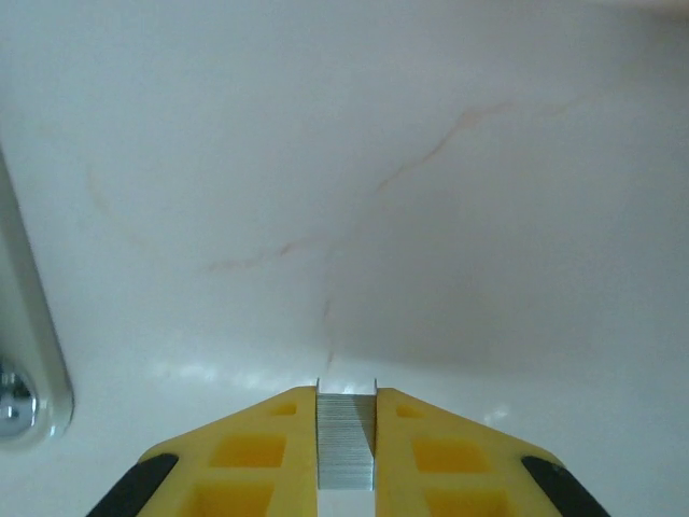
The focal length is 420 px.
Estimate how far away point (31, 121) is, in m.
0.12
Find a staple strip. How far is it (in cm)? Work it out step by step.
Location: (346, 431)
Edge pixels: (346, 394), (346, 489)
Apparent span = 489 − 394 = 95 px
True span ≈ 2.0 cm
Depth = focal length × true span ÷ apparent span = 420 × 2.0 ÷ 95 = 8.8 cm
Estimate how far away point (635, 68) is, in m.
0.10
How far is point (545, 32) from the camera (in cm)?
10.1
